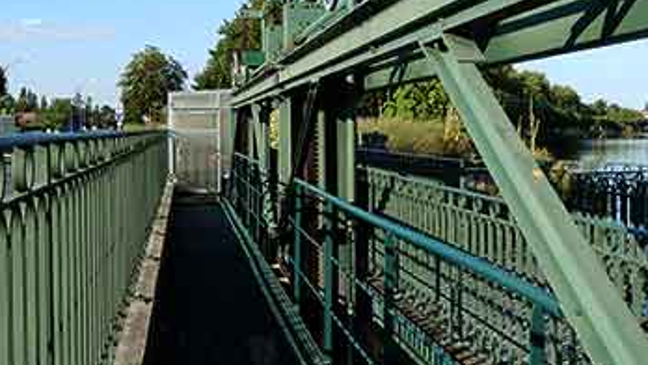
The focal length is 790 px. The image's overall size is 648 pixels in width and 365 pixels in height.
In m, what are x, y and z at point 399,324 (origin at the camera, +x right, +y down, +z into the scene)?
(0.65, 1.23, 6.92)

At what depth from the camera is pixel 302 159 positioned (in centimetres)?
825

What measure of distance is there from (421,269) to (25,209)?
5.70 m

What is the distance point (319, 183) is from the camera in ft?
26.5

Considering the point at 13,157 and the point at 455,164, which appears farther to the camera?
the point at 455,164

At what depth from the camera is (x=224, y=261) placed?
1034 centimetres

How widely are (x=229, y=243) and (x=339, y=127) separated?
4688 mm

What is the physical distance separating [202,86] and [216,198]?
143ft

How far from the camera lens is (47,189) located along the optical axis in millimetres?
2837

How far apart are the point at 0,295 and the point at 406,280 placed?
20.5ft

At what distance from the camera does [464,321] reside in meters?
6.95

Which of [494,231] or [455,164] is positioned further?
[455,164]

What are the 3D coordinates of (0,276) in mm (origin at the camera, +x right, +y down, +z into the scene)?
(-866, 251, 2148)

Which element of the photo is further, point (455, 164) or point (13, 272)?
point (455, 164)

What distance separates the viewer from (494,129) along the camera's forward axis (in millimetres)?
2895

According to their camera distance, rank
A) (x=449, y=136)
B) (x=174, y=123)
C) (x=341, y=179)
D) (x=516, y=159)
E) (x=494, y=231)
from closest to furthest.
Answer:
(x=516, y=159) < (x=494, y=231) < (x=341, y=179) < (x=174, y=123) < (x=449, y=136)

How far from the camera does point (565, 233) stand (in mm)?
2535

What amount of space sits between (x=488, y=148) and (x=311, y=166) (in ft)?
18.6

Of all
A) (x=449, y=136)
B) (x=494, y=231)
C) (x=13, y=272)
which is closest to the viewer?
(x=13, y=272)

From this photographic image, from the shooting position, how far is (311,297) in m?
7.99

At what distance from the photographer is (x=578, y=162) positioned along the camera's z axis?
15.8m

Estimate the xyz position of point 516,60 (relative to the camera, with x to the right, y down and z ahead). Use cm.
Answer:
(114, -72, 461)

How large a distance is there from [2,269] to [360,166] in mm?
10305
